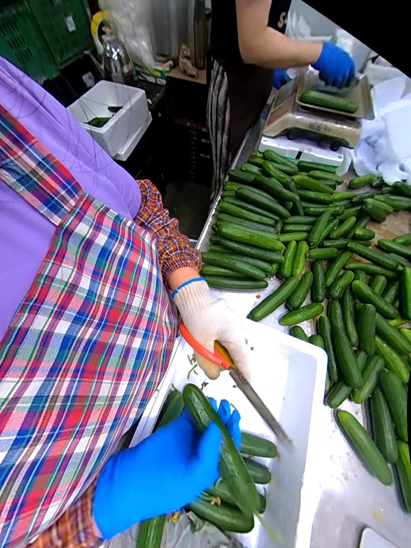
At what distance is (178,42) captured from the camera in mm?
1264

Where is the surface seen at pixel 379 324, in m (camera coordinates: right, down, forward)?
(0.400, 0.116, 0.431)

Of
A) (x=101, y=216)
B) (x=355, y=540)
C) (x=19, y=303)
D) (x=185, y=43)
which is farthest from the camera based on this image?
(x=185, y=43)

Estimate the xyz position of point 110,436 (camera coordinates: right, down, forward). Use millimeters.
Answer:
(-88, 151, 175)

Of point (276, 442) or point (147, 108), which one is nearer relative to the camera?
point (276, 442)

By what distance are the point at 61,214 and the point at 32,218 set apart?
19mm

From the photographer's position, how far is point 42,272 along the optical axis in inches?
5.55

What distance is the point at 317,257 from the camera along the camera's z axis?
51.4cm

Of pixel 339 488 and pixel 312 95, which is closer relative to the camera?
pixel 339 488

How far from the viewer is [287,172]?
2.033 ft

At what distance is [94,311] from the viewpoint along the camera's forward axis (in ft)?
0.55

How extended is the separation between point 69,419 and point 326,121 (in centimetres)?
87.1

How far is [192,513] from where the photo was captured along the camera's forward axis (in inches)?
11.87

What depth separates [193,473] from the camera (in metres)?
0.20

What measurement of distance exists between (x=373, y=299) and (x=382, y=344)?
0.337ft

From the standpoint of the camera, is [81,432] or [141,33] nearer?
[81,432]

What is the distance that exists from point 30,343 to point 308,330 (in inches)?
20.77

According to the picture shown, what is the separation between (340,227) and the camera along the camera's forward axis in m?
0.56

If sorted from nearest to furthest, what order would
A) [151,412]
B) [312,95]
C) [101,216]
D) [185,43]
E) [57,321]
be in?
[57,321] < [101,216] < [151,412] < [312,95] < [185,43]

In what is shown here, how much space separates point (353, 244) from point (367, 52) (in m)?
0.84

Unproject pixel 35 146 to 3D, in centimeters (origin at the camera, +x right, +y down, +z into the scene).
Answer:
(-12.6, -9.4, 13.9)

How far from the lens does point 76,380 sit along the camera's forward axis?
0.16 meters

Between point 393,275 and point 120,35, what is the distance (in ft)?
6.12
